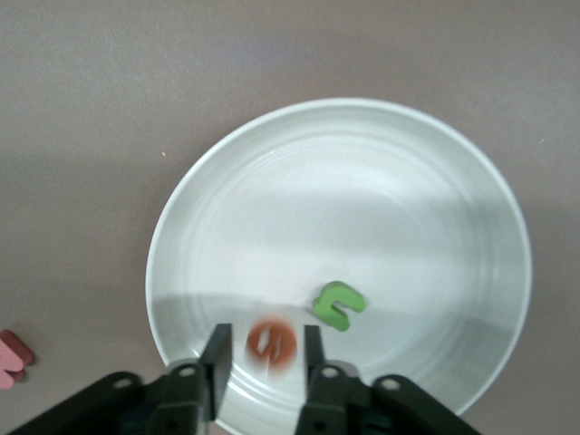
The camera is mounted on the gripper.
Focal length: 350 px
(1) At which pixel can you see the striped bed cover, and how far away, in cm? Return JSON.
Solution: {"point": null, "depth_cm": null}
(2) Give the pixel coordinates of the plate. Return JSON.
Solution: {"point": [362, 191]}
